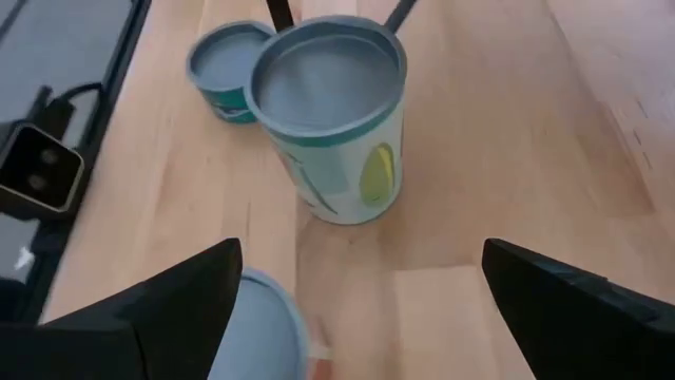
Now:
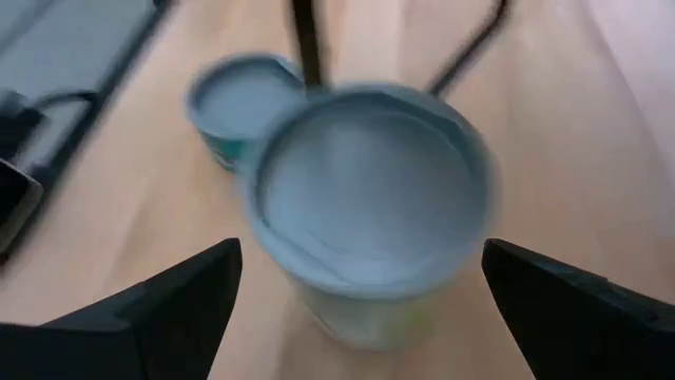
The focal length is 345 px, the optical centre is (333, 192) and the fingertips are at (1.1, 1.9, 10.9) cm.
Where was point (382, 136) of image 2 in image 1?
[338, 56]
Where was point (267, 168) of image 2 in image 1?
[259, 90]
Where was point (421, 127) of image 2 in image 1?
[362, 42]
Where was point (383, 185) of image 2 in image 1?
[342, 85]
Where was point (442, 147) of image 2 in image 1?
[380, 57]
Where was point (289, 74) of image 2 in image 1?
[263, 33]
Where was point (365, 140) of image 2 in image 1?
[327, 61]
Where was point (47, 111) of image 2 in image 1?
[71, 100]
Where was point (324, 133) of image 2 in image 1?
[296, 58]
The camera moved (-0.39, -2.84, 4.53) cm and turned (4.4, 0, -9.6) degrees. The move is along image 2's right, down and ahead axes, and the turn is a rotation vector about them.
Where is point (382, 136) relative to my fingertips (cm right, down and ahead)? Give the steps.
Match in image 1: (338, 56)
Lens distortion: small
Corrected for the turn = (338, 56) rotated by (-4.4, 0, 9.6) degrees = (358, 88)
Parallax in y = 88 − 136 = -48 px
Pixels from centre = 88 − 192 = -104 px
Depth = (focal length × move down − pixels from centre × move ahead) / parallax = (345 × (-2.84) − (-104) × 4.53) / (-48) = (-979.8 − (-471.12)) / (-48) = -508.68 / (-48) = 10.6 cm
Right of the camera = (x − centre x) × depth / focal length = (382 − 333) × 10.6 / 345 = 1.5 cm
Down from the camera = (y − centre y) × depth / focal length = (136 − 192) × 10.6 / 345 = -1.7 cm
From the fingertips = (right, down, depth) − fingertips = (1.5, -1.7, 10.6) − (1.1, 1.9, 10.9) = (0.4, -3.6, -0.3) cm
If I closed now, would that point be between the fingertips? no
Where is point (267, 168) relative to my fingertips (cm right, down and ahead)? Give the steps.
Match in image 1: (259, 90)
Lens distortion: small
Corrected for the turn = (259, 90) rotated by (-4.4, 0, 9.6) degrees = (276, 108)
Parallax in y = 108 − 168 = -60 px
Pixels from centre = 108 − 192 = -84 px
Depth = (focal length × move down − pixels from centre × move ahead) / parallax = (345 × (-2.84) − (-84) × 4.53) / (-60) = (-979.8 − (-380.52)) / (-60) = -599.28 / (-60) = 10.0 cm
Right of the camera = (x − centre x) × depth / focal length = (267 − 333) × 10.0 / 345 = -1.9 cm
Down from the camera = (y − centre y) × depth / focal length = (168 − 192) × 10.0 / 345 = -0.7 cm
From the fingertips = (right, down, depth) − fingertips = (-1.9, -0.7, 10.0) − (1.1, 1.9, 10.9) = (-3.0, -2.6, -0.9) cm
If I closed now, would that point be between the fingertips? no
